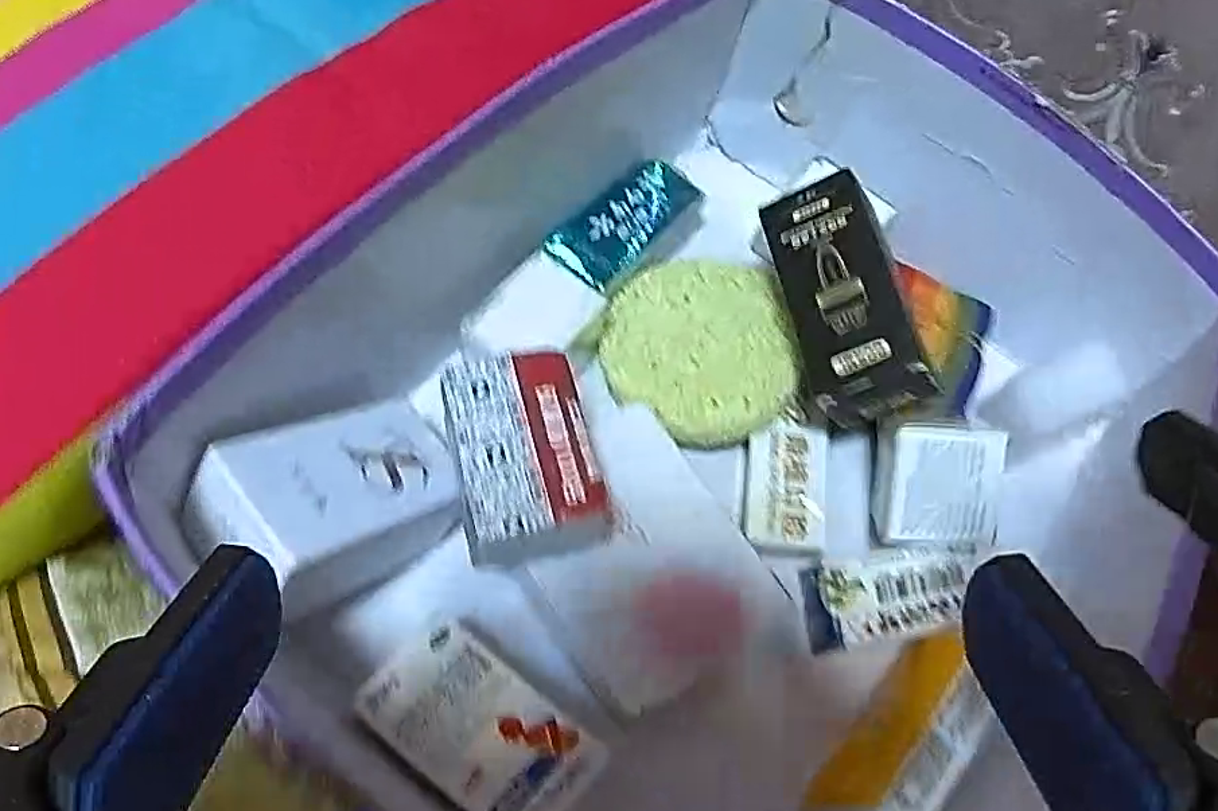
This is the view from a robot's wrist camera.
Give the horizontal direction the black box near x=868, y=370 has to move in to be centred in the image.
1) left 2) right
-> 1)
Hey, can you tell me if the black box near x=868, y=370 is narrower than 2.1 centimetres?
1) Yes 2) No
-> 2)
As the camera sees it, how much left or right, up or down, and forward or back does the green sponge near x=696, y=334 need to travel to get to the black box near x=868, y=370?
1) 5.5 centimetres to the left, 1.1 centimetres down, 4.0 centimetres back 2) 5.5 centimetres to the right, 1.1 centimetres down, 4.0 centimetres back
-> 2)
